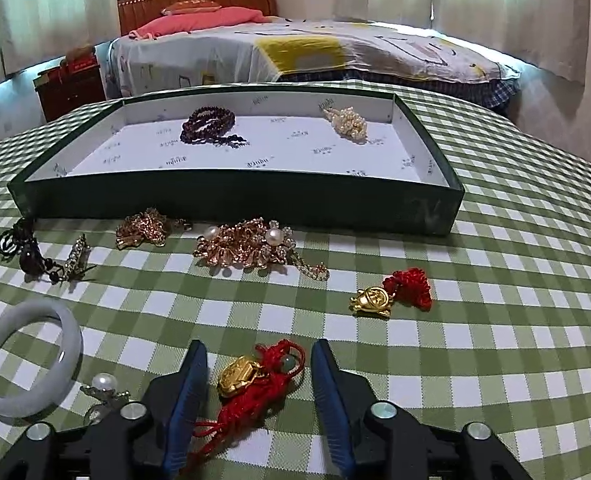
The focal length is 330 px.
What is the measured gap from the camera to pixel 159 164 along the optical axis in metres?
0.260

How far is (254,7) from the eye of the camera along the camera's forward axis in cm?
233.2

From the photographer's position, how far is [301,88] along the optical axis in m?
0.333

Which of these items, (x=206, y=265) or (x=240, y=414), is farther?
(x=206, y=265)

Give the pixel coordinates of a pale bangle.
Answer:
[30, 363]

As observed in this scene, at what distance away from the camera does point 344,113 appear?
0.990ft

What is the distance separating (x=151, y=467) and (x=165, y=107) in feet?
1.263

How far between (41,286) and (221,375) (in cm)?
13.2

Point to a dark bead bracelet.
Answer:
(206, 124)

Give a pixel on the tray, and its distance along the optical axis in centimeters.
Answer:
(238,195), 18.1 centimeters

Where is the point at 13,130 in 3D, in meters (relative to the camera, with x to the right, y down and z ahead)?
(-2.080, -0.912, 1.665)

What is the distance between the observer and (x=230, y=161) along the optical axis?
0.848ft

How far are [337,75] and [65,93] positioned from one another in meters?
1.897

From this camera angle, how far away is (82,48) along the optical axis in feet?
5.193

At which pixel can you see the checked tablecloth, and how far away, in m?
(497,350), 0.128 m

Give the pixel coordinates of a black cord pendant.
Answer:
(22,250)

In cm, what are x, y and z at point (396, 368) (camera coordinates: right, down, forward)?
(4.3, 5.2, 12.3)

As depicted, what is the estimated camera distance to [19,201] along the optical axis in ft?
0.636

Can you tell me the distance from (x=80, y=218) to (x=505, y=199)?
1.119 ft

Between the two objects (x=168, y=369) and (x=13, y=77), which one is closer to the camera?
(x=168, y=369)

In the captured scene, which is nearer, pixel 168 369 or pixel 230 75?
pixel 168 369

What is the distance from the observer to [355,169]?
9.86 inches
